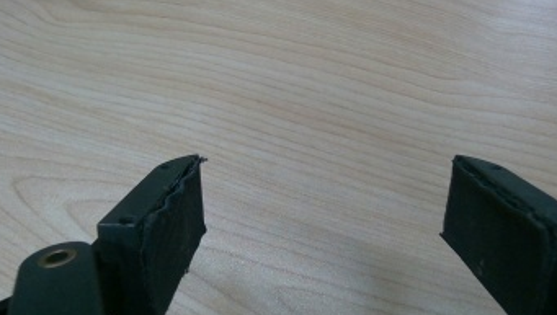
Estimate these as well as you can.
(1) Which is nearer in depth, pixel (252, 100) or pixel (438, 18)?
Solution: Pixel (252, 100)
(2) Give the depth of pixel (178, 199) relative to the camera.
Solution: Approx. 0.081 meters
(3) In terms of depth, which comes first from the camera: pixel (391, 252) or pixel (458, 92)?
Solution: Pixel (391, 252)
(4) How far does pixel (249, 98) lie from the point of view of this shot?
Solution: Approx. 0.172 meters
